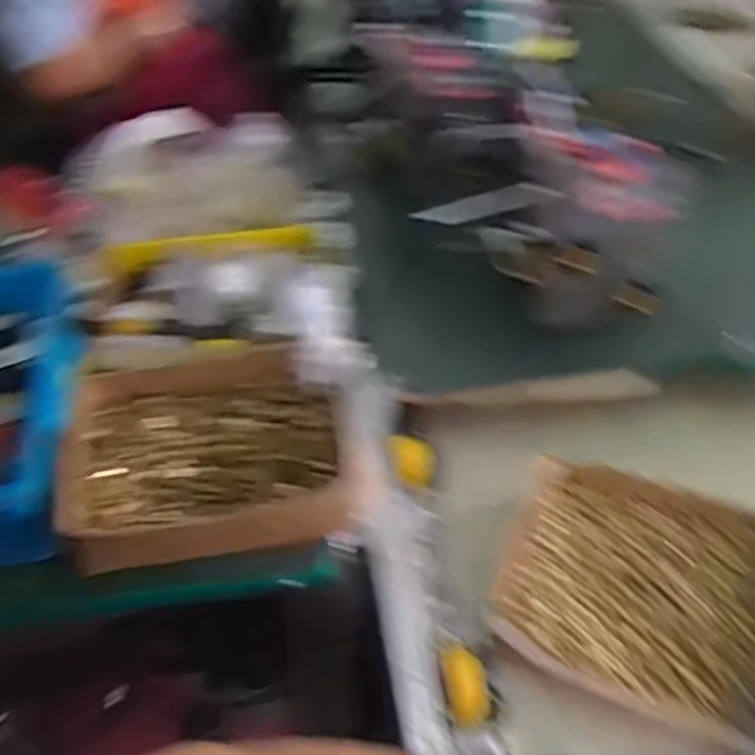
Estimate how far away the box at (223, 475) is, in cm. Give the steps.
Endpoints: (54, 482), (350, 438)
True span ~ 24.1 cm
Apparent span = sqrt((350 - 54)**2 + (482 - 438)**2) = 299 px
Focal length ~ 800 px
Depth = focal length * true span / apparent span = 800 * 24.1 / 299 = 64.5 cm
